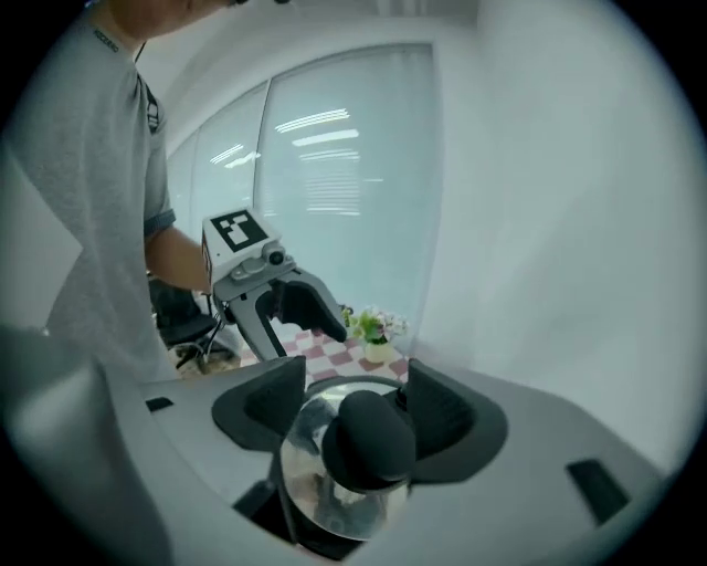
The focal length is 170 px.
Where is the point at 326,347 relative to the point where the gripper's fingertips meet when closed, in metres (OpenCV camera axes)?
(-0.110, 0.224, 0.544)

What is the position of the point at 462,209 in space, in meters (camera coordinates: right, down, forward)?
(0.449, -0.295, 0.606)

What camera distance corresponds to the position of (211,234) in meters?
0.146

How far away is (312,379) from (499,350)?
0.673 m

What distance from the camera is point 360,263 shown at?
32.51 inches

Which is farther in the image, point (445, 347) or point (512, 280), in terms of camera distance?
point (445, 347)

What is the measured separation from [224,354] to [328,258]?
5.208 ft

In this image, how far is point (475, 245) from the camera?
623 mm

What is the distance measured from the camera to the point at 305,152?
2.511 ft

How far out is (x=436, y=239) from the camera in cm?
67.5

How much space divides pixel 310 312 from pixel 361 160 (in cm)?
78.4

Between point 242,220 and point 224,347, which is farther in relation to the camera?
point 224,347

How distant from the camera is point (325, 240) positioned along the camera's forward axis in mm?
854

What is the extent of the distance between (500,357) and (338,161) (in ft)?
3.577

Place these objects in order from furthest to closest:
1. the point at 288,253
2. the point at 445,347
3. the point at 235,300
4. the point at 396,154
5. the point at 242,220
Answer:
1. the point at 288,253
2. the point at 445,347
3. the point at 396,154
4. the point at 242,220
5. the point at 235,300

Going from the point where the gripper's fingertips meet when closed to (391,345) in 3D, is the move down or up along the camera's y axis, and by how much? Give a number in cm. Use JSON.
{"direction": "down", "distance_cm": 18.8}

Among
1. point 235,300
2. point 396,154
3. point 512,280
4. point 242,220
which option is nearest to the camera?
point 235,300

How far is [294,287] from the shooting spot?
7.85 inches

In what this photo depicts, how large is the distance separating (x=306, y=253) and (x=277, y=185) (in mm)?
455

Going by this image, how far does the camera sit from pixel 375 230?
2.510 feet

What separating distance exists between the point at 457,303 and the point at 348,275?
0.549m

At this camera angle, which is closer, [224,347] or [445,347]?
[445,347]

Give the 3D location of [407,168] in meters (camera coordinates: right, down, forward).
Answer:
(0.230, -0.494, 0.649)

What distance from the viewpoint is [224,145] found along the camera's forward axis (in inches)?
36.21

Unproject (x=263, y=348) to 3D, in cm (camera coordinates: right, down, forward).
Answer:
(-7.8, 5.9, 12.7)

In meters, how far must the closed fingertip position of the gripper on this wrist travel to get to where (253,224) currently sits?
0.190

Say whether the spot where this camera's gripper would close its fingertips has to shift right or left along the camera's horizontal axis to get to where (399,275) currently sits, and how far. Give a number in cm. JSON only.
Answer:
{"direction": "right", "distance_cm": 21.6}
